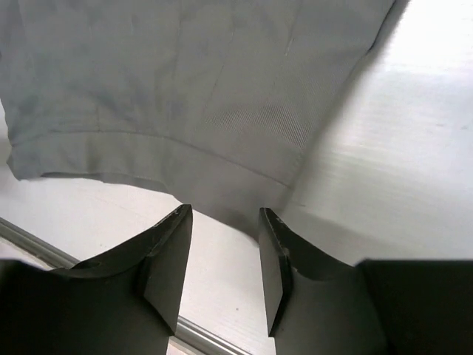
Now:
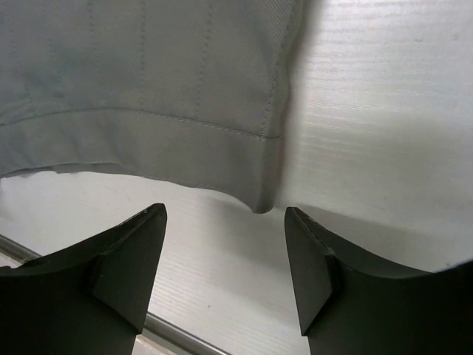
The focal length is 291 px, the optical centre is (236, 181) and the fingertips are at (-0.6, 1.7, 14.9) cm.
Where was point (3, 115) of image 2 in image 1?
[64, 123]
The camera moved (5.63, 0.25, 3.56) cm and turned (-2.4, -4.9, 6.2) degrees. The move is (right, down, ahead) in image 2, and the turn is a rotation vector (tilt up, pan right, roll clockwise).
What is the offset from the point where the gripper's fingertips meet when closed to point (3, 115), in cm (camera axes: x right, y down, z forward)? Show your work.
Same point in image 1: (64, 123)
Lens distortion: small
Corrected for the turn = (64, 123) rotated by (2.4, 4.9, -6.2) degrees = (89, 130)
Shift in x = 89 - 3 = 86 px
Pixels from centre = 89 - 236 = -147 px
Depth = (focal length × move right - pixels from centre × move ahead) / shift = (291 × 5.63 - (-147) × 3.56) / 86 = (1638.33 - (-523.32)) / 86 = 2161.65 / 86 = 25.1 cm
Right of the camera ≈ -20.5 cm
Down from the camera ≈ -5.9 cm
Offset = (right, down, depth) - fingertips = (-20.5, -5.9, 25.1) - (-0.6, 1.7, 14.9) = (-19.9, -7.6, 10.2) cm
Is that point where the fingertips would close? no
